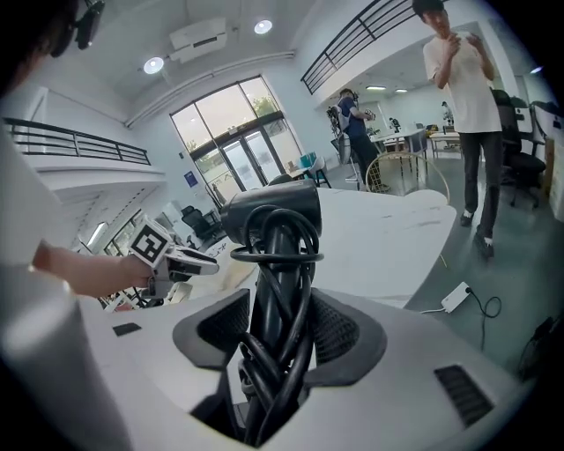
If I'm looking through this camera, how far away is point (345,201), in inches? 16.9 in.
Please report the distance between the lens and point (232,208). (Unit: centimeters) 12.8 cm.
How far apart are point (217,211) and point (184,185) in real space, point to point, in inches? 54.6 in.
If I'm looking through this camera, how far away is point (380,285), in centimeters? 16.1 cm.
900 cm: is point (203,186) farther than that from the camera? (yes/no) No.
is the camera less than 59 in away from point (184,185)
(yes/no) No.
